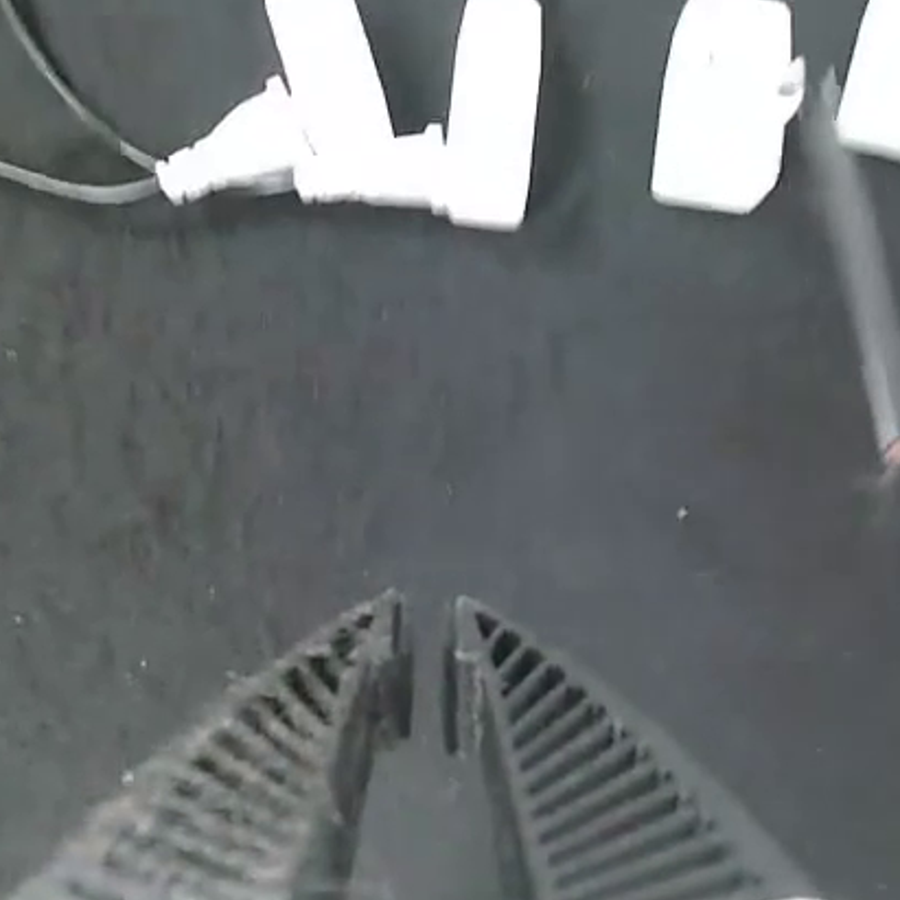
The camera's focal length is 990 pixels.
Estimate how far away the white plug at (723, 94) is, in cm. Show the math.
Actual size ≈ 3.5 cm
Opposite edges: (664, 85), (797, 107)
Size in the image = √((797 − 664)² + (107 − 85)²) = 135 px
Distance from the camera = focal length × actual size ÷ size in the image = 990 × 3.5 ÷ 135 = 25.7 cm
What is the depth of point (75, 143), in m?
0.259
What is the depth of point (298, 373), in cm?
25.7
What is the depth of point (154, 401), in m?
0.256
